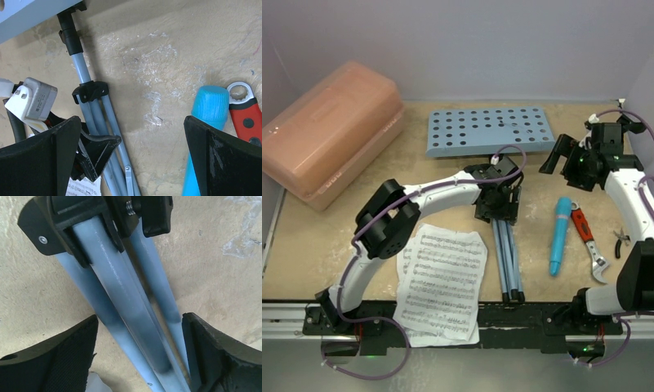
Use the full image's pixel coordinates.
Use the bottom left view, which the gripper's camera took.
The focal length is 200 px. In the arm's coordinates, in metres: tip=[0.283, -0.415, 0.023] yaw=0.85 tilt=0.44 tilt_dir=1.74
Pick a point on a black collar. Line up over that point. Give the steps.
Black collar: pixel (70, 212)
Spot straight below the gripper: (143, 316)
Offset right in the image ≈ -0.034 m
Offset up in the image ≈ 0.082 m
Image right, in the arm's axes = (cos(yaw), sin(yaw)) = (cos(0.85), sin(0.85)) = (0.660, 0.751)
Image up, in the arm's axes = (-sin(yaw), cos(yaw)) = (-0.751, 0.660)
Move = offset right × image right + offset up × image up = -0.034 × (0.660, 0.751) + 0.082 × (-0.751, 0.660) = (-0.084, 0.029) m
Goal = tip + move = (0.283, -0.415) + (-0.084, 0.029) = (0.199, -0.386) m
Distance to move = √((-0.084)² + 0.029²) = 0.089 m
Already lined up (within 0.02 m)? 0.089 ≥ 0.02, so no
